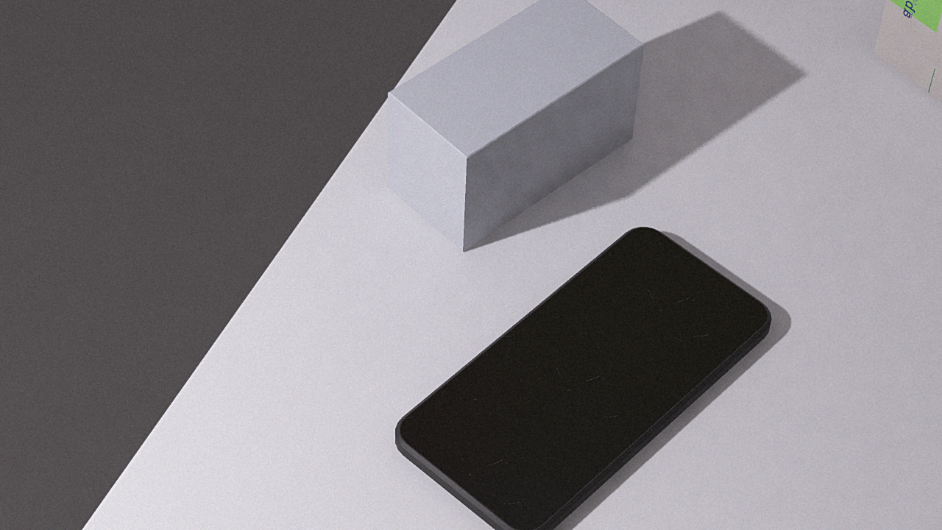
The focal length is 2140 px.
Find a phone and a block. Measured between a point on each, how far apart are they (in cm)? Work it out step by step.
Phone: at (582, 382), depth ~ 84.8 cm
Block: at (512, 117), depth ~ 87.1 cm
Gap across the image ~ 11.0 cm
Depth gap = 87.1 - 84.8 = 2.3 cm
Distance = sqrt(gap across the image**2 + depth gap**2) = sqrt(11.0**2 + 2.3**2) = 11.2 cm
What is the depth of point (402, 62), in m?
2.03
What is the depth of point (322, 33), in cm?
205.1
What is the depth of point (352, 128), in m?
1.97
